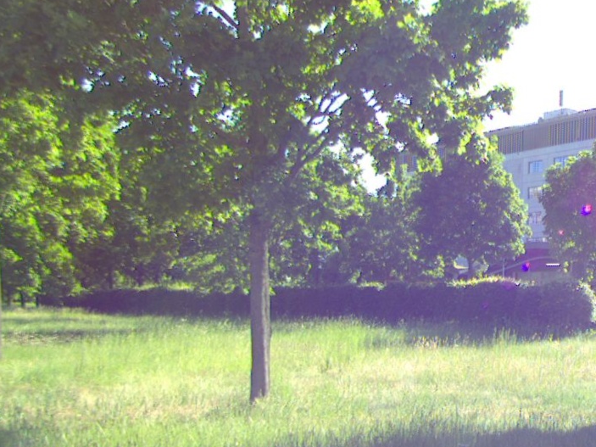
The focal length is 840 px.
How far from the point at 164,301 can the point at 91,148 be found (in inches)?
1715

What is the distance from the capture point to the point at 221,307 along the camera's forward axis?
176 ft

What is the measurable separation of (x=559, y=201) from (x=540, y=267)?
78.2 ft

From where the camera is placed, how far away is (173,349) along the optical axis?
769 inches

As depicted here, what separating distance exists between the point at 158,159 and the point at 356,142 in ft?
10.6

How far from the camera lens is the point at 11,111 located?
16.6m

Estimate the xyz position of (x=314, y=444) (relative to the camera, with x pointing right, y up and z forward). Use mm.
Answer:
(122, -1574, 6207)

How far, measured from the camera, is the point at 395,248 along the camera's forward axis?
1766 inches

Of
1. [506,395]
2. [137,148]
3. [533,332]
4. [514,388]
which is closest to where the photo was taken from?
[137,148]

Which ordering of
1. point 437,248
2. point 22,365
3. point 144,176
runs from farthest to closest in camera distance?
point 437,248
point 22,365
point 144,176

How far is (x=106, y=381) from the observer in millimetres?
14004

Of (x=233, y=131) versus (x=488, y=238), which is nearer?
(x=233, y=131)

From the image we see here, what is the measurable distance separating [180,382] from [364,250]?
1280 inches

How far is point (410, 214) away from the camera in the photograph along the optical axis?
149ft

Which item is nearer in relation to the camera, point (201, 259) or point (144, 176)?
point (144, 176)

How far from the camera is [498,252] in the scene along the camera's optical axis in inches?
1632

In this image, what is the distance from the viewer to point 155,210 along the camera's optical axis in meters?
10.2

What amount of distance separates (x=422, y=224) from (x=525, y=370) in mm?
23836

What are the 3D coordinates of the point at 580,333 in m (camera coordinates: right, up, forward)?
(10.22, -3.77, 29.26)

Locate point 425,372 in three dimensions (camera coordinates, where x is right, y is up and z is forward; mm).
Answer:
(2426, -2743, 15858)

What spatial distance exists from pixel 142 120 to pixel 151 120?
35 cm

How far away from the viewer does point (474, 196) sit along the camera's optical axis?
39.6 m

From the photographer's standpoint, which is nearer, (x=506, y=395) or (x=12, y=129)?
(x=506, y=395)
